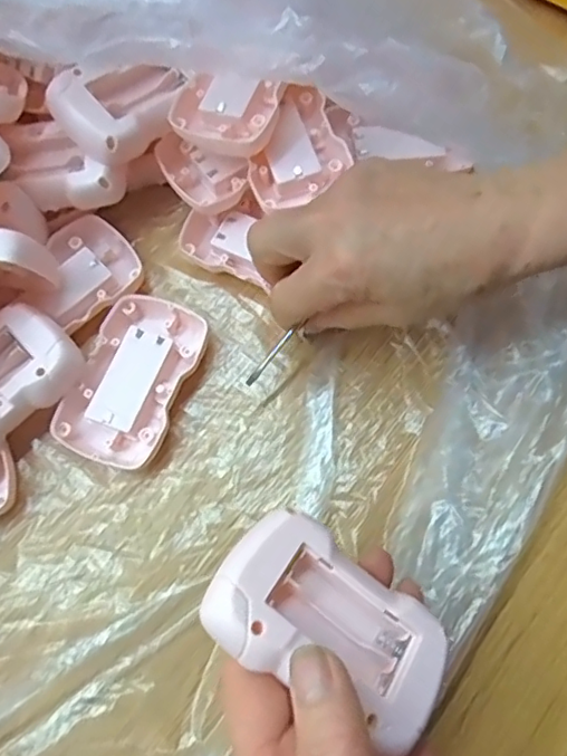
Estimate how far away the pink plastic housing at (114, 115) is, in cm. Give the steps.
Endpoints: (46, 89), (181, 89)
True size ≈ 7.2 cm
Size in pixels = 181 − 46 = 135 px
Focal length ≈ 620 px
Depth = focal length × true size / size in pixels = 620 × 7.2 / 135 = 33.1 cm
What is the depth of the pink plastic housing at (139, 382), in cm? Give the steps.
Endpoints: (168, 301), (94, 461)
True size ≈ 9.2 cm
Size in pixels = √((168 − 94)² + (461 − 301)²) = 176 px
Depth = focal length × true size / size in pixels = 620 × 9.2 / 176 = 32.4 cm
